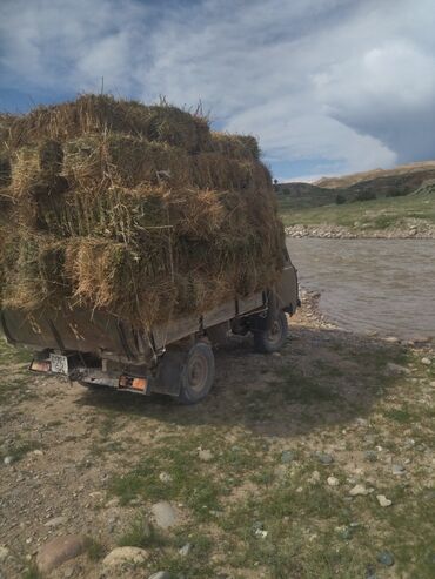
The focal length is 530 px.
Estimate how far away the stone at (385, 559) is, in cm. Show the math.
Edges: (377, 559), (393, 559)
True span ≈ 13.3 cm
Apparent span = 393 - 377 = 16 px
Distance from the camera = focal length × true span / apparent span = 530 × 13.3 / 16 = 440.6 cm
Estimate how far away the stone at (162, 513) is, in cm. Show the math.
Edges: (164, 501), (164, 529)
True span ≈ 26.6 cm
Apparent span = 529 - 501 = 28 px
Distance from the camera = focal length × true span / apparent span = 530 × 26.6 / 28 = 503.5 cm
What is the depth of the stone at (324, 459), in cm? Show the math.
Edges: (317, 458), (333, 458)
True span ≈ 18.0 cm
Apparent span = 333 - 317 = 16 px
Distance from the camera = focal length × true span / apparent span = 530 × 18.0 / 16 = 596.2 cm
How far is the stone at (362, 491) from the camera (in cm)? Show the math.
Edges: (349, 491), (373, 489)
True span ≈ 24.5 cm
Apparent span = √((373 - 349)² + (491 - 489)²) = 24 px
Distance from the camera = focal length × true span / apparent span = 530 × 24.5 / 24 = 541.0 cm
